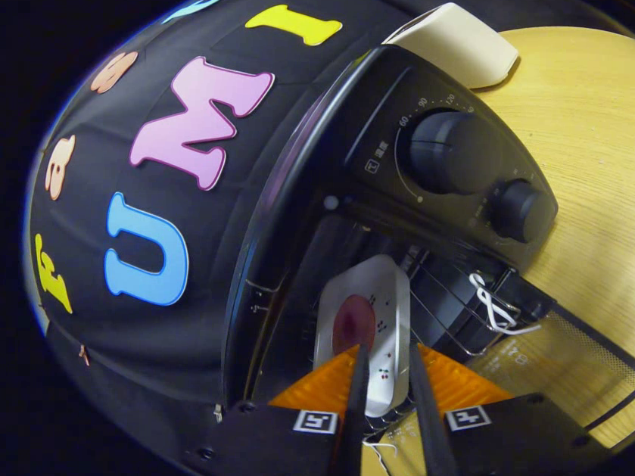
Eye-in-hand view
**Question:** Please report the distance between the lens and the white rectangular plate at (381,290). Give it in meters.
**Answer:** 0.182 meters

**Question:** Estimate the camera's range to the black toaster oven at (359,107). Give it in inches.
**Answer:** 2.8 inches

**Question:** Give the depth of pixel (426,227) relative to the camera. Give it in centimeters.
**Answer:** 9.8 centimeters

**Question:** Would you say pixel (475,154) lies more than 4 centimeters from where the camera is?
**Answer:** yes

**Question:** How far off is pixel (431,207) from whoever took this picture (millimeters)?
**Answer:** 92 millimeters

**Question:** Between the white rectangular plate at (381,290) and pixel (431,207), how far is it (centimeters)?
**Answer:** 10.9 centimeters

